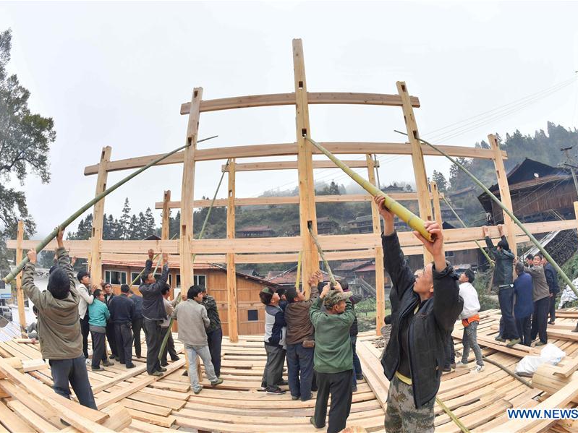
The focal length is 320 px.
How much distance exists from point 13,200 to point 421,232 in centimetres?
2965

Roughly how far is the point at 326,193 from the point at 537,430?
192 feet

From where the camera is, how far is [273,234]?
4643 cm

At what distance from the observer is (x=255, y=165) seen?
987 centimetres

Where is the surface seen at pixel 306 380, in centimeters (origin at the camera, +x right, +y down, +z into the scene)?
(27, 257, 497)

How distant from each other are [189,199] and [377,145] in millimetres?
3794

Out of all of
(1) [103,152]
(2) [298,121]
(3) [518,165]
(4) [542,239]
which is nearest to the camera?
(2) [298,121]

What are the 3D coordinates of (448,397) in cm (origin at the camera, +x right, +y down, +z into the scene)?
(227, 256, 447)

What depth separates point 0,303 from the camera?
30314mm

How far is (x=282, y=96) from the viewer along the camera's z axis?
6030mm

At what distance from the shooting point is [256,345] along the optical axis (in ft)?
25.1

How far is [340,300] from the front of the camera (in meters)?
3.96

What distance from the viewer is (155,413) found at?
444cm

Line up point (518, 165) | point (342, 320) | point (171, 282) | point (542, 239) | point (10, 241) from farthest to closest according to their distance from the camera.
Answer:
point (518, 165) > point (542, 239) > point (171, 282) > point (10, 241) > point (342, 320)

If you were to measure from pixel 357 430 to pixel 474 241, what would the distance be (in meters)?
7.14

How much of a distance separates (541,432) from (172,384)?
5.23 metres

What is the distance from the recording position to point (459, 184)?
212 ft

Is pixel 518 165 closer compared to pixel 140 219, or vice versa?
pixel 518 165

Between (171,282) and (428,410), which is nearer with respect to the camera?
(428,410)

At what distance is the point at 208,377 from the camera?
550 cm

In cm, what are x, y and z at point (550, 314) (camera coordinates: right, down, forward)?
(652, 245, 779)

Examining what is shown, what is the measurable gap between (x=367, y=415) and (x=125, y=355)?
5283 millimetres
